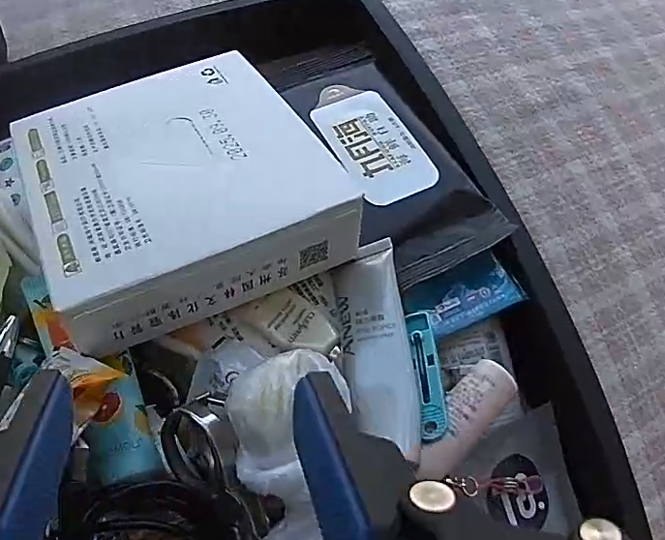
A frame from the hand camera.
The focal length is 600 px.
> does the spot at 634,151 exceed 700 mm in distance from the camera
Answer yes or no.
no
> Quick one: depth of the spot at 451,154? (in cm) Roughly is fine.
Depth: 29 cm.
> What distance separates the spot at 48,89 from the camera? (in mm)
About 302 mm.
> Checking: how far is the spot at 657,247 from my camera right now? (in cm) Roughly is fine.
Looks like 33 cm.
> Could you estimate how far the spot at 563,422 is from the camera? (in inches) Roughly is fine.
Looks like 10 in.
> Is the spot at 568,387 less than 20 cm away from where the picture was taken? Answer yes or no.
no
